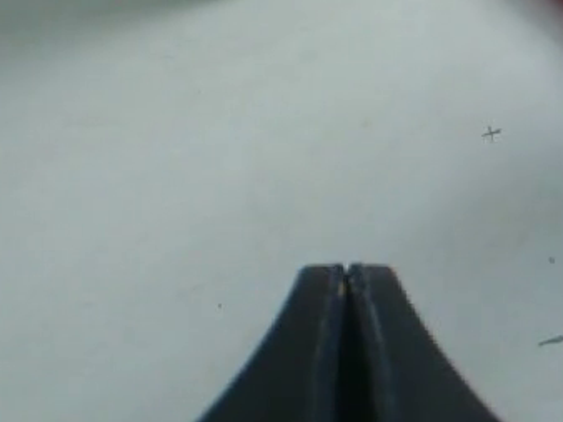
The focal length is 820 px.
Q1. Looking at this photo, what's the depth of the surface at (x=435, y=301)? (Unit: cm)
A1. 37.8

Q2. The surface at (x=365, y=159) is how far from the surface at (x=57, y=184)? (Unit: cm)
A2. 15.0

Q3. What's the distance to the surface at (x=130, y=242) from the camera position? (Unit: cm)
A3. 39.4

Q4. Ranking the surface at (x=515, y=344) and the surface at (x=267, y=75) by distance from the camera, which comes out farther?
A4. surface at (x=267, y=75)

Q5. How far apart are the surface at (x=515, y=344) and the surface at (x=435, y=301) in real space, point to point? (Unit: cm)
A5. 3.9

